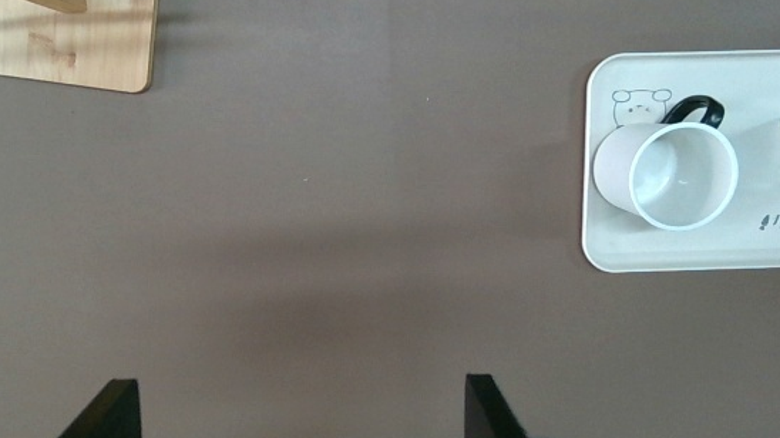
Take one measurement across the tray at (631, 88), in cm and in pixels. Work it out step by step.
Actual size ≈ 22.0 cm
Edges: (686, 53), (686, 269)
Size in the image = 269 - 53 = 216 px
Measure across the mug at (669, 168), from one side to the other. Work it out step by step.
Actual size ≈ 10.1 cm
Edges: (650, 124), (695, 227)
Size in the image = √((695 - 650)² + (227 - 124)²) = 112 px
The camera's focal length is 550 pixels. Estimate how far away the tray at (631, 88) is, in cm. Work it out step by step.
Depth = focal length · actual size / size in the image = 550 · 22.0 / 216 = 56.0 cm
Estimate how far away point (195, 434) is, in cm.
58.9
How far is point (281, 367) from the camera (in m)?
0.579
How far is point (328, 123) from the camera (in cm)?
54.6
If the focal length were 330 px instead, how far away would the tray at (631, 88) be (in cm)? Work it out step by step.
Depth = focal length · actual size / size in the image = 330 · 22.0 / 216 = 33.6 cm
